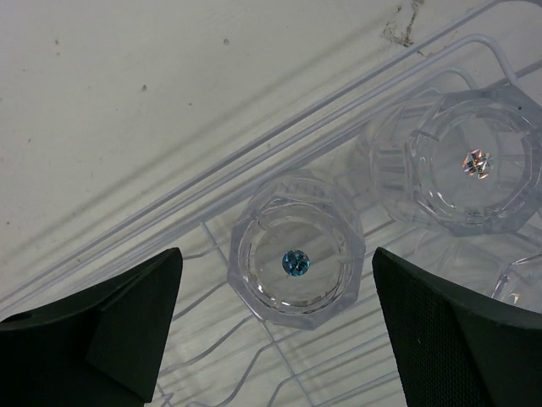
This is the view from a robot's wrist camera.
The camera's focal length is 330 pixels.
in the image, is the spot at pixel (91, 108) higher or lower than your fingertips higher
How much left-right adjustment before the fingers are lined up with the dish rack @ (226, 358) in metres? 0.043 left
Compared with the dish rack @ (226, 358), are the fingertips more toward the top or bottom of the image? top
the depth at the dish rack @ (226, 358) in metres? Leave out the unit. 0.289
